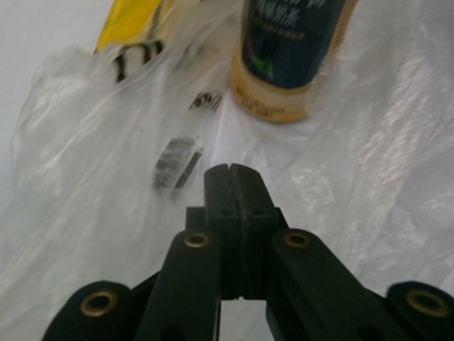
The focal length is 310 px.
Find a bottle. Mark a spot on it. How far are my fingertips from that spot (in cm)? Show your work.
Where the fingertips would meet: at (226, 191), depth ≈ 11.4 cm
Bottle: at (285, 57), depth ≈ 14.5 cm
Ahead = object depth - fingertip depth = 14.5 - 11.4 = 3.1 cm
Right of the fingertips ≈ 3.1 cm
Down from the fingertips ≈ -6.1 cm
Straight-line distance = √(ahead² + right² + down²) = √(3.1² + 3.1² + (-6.1)²) = 7.5 cm
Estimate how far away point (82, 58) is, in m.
0.218
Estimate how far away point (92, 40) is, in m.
0.232
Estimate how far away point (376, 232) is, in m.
0.162
